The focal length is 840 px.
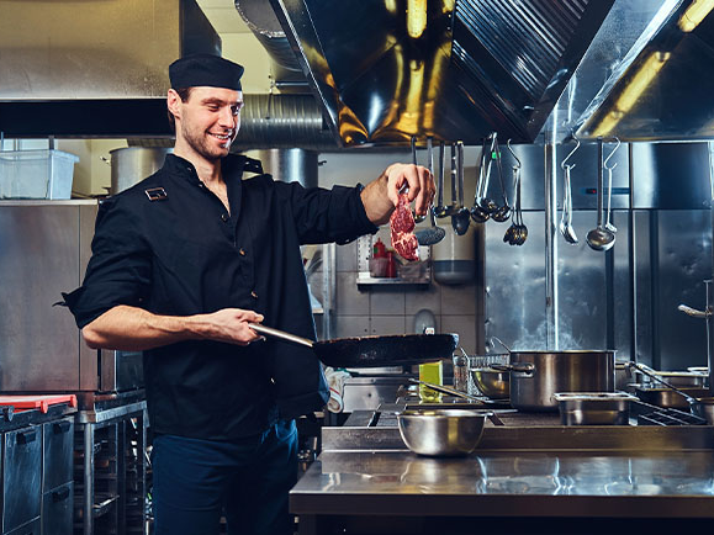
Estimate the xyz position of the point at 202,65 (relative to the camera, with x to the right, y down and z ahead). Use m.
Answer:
(-0.35, -0.46, 1.92)

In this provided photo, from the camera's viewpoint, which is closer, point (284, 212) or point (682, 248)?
point (284, 212)

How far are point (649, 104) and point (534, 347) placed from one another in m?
2.76

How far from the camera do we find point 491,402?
246 cm

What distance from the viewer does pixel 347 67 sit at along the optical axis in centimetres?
227

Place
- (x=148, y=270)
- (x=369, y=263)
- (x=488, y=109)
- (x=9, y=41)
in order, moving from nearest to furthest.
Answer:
(x=148, y=270) < (x=488, y=109) < (x=9, y=41) < (x=369, y=263)

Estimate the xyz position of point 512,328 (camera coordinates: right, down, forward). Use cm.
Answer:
(92, 36, 497)

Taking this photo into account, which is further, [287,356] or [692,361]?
[692,361]

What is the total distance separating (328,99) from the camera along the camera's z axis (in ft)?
7.62

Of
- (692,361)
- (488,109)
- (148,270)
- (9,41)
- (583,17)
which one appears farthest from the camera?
(692,361)

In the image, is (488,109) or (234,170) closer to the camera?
(234,170)

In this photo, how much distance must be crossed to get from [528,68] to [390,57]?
1.42ft

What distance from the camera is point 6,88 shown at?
3.22 meters

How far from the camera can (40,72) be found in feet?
10.6

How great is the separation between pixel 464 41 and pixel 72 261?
2.04 m

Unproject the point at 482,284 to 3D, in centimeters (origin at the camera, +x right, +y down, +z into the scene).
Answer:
(85, 11, 567)

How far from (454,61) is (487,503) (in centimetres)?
157

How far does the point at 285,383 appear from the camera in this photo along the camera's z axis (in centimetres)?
188

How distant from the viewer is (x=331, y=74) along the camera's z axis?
2181mm

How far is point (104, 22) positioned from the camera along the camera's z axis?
3239 millimetres

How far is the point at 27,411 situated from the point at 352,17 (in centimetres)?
187

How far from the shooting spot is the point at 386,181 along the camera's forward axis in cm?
186

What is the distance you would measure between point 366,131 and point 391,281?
309 cm
